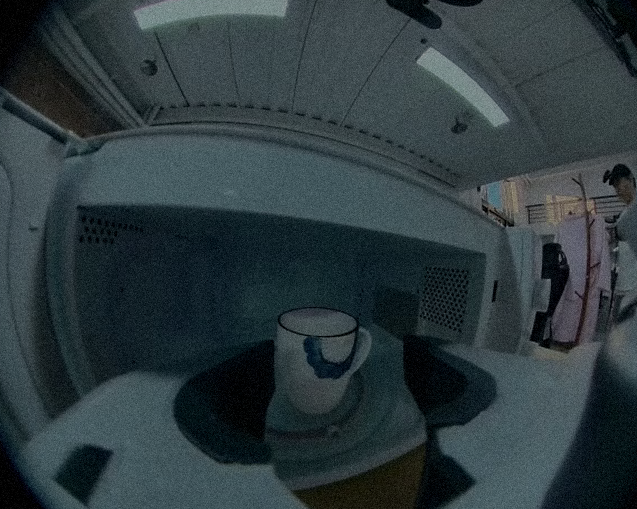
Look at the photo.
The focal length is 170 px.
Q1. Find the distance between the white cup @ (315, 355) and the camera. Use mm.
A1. 119 mm

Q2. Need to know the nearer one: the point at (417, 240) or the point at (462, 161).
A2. the point at (417, 240)

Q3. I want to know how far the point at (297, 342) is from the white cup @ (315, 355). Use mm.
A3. 18 mm

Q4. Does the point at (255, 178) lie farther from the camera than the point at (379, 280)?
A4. no

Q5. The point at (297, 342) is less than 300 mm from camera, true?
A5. yes

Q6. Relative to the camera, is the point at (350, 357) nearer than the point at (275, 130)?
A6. yes

